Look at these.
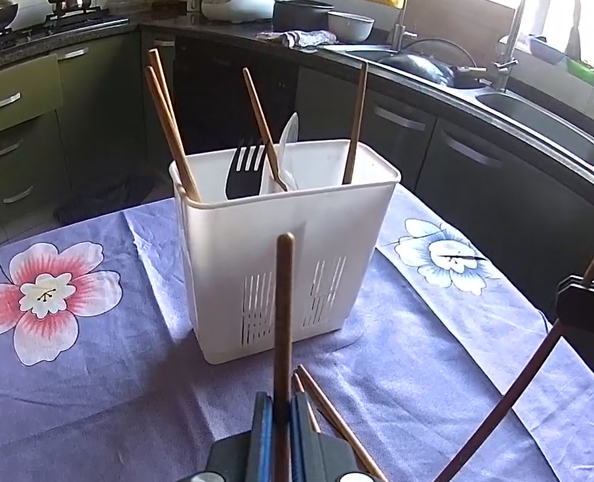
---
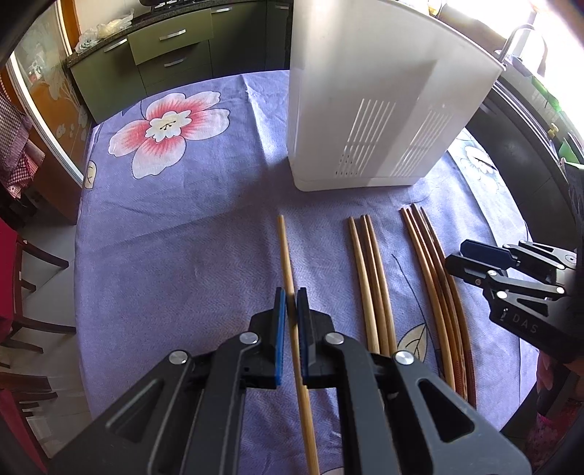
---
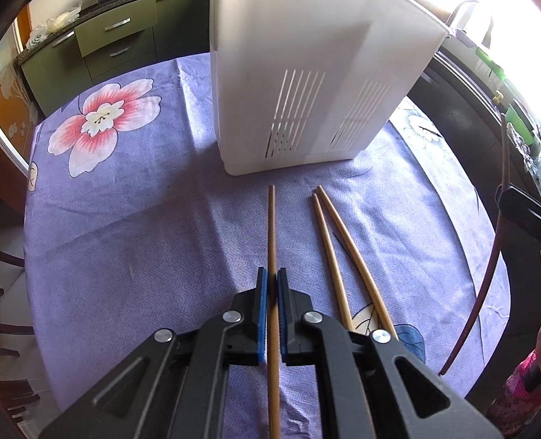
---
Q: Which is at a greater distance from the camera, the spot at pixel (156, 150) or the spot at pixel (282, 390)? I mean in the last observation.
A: spot at pixel (156, 150)
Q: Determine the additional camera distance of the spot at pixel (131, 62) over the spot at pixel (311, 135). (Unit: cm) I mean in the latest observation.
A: 78.0
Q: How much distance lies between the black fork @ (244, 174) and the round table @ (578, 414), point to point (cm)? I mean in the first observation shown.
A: 38.8
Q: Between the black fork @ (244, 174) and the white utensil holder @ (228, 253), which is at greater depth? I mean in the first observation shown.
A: black fork
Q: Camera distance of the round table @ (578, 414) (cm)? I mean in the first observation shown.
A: 30.8
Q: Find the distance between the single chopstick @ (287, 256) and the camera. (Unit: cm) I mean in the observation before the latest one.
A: 15.8
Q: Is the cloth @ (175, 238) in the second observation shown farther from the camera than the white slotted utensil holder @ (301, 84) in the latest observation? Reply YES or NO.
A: YES.
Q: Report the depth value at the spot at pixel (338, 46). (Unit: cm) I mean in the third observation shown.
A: 7.8
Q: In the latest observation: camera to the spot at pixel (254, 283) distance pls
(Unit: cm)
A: 14.2
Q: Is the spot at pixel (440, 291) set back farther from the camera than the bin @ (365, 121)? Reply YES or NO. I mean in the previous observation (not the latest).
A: YES.
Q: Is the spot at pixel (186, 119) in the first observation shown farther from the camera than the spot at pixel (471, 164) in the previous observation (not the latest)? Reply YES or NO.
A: YES.
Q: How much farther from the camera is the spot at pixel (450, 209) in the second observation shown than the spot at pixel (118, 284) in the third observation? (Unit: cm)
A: 7.4
